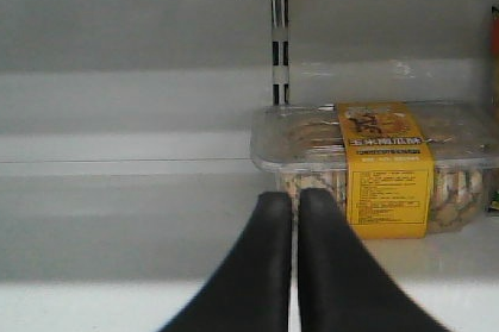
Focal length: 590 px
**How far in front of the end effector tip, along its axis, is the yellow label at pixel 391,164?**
Approx. 13.5 in.

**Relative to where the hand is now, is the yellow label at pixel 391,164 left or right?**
Right, judging by the image.

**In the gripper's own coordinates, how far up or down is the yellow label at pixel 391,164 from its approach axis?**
It's 6.8 in down.

